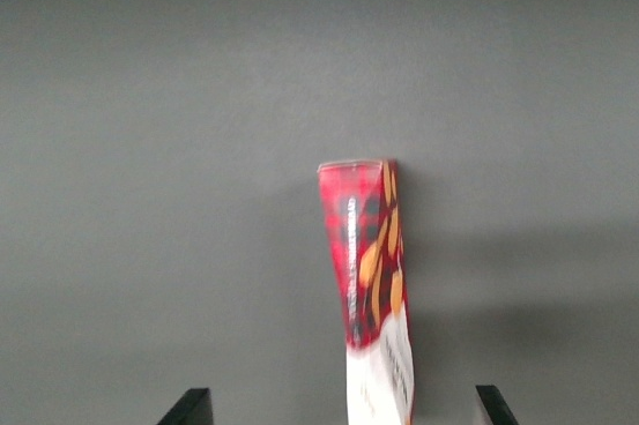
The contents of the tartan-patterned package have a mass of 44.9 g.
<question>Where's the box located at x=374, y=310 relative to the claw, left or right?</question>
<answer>Right.</answer>
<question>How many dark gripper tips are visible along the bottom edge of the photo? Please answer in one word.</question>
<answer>Two</answer>
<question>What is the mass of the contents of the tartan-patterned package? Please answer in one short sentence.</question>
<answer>The contents of the package have a mass of 44.9 g.</answer>
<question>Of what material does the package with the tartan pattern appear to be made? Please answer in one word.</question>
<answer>Cardboard</answer>
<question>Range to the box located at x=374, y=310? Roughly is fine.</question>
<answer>293 millimeters.</answer>
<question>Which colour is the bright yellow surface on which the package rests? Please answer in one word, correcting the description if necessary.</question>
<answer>Grey</answer>
